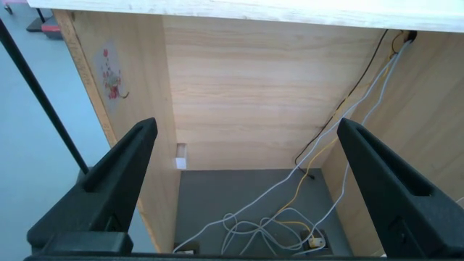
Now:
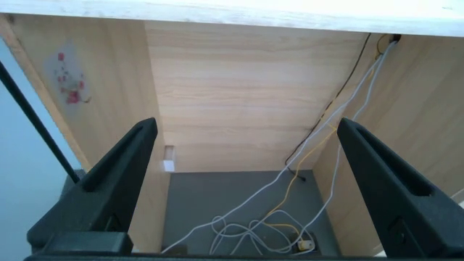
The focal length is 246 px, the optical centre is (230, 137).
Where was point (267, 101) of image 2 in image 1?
[280, 99]
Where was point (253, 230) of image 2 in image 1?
[264, 228]
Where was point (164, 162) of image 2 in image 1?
[177, 160]
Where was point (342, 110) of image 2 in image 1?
[354, 109]
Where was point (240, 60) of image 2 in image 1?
[255, 59]
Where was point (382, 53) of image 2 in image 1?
[397, 52]
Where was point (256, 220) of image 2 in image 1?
[267, 218]
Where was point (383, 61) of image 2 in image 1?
[398, 61]
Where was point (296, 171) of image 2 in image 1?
[306, 170]
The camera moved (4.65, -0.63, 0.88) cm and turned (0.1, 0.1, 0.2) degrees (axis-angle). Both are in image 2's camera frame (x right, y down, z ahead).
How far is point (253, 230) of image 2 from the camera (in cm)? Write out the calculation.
Same point in image 1: (264, 228)
Lens distortion: small
With the camera's turn undone = (264, 228) rotated by (-0.1, -0.1, -0.2) degrees = (264, 228)
Parallax in x = 264 - 253 = 11 px
Pixels from centre = 264 - 230 = 34 px
Depth = (focal length × move right - pixels from centre × move ahead) / parallax = (246 × 4.65 - 34 × 0.88) / 11 = (1143.9 - 29.92) / 11 = 1113.98 / 11 = 101.3 cm
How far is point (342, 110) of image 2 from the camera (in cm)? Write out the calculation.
Same point in image 1: (354, 109)
Lens distortion: small
With the camera's turn undone = (354, 109) rotated by (-0.1, -0.1, -0.2) degrees = (353, 109)
Parallax in x = 353 - 342 = 11 px
Pixels from centre = 353 - 230 = 123 px
Depth = (focal length × move right - pixels from centre × move ahead) / parallax = (246 × 4.65 - 123 × 0.88) / 11 = (1143.9 - 108.24) / 11 = 1035.66 / 11 = 94.2 cm
